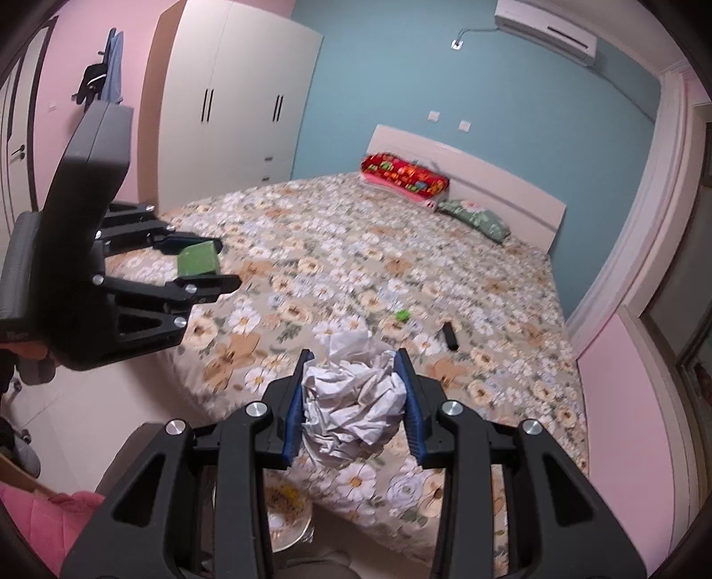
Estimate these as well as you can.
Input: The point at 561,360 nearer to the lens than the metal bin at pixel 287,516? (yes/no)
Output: no
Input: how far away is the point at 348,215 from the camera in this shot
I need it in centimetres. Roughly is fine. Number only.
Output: 136
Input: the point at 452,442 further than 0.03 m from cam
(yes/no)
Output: yes
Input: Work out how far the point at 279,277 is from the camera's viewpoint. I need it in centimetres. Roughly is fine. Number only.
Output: 78
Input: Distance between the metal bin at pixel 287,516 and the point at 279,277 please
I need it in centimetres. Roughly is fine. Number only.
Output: 77
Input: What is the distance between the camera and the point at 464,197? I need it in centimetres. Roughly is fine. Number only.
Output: 198
